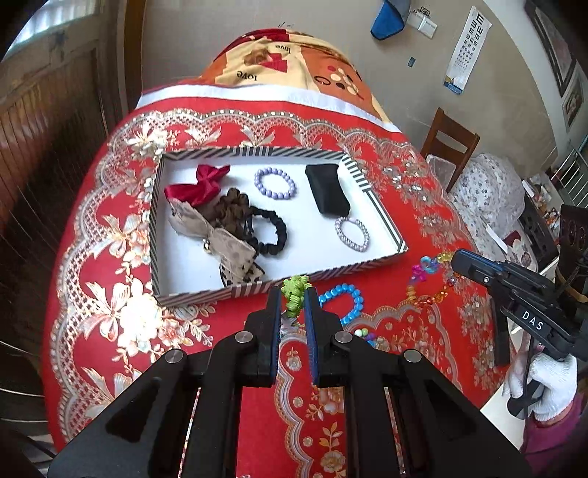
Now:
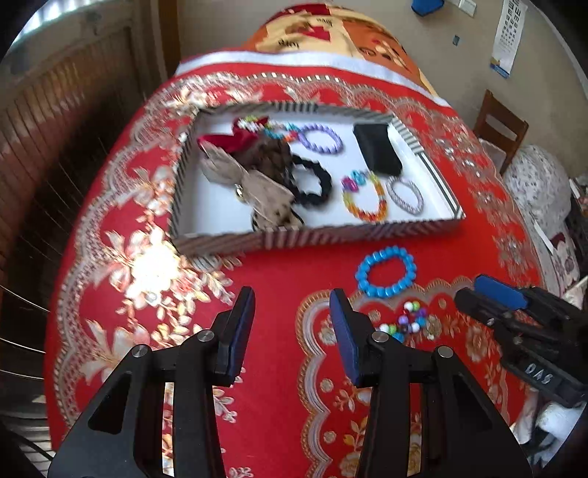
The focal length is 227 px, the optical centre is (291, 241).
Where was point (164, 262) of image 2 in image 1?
[148, 313]
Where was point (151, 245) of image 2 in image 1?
[133, 297]
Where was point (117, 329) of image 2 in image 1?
[115, 375]
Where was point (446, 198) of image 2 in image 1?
[390, 232]
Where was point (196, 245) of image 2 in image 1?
[176, 300]
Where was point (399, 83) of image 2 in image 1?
[351, 113]
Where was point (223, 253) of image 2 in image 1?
[199, 303]
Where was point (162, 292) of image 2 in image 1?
[151, 340]
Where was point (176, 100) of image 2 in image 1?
[138, 138]
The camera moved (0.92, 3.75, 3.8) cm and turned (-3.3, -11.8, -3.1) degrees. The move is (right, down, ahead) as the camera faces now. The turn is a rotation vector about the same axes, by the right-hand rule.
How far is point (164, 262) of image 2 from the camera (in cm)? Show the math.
In image 1: (148, 313)
Lens distortion: too large to triangulate
Depth by eye ≈ 19.5 cm
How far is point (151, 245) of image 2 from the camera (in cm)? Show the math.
In image 1: (133, 297)
Lens distortion: too large to triangulate
Depth by eye ≈ 20.2 cm
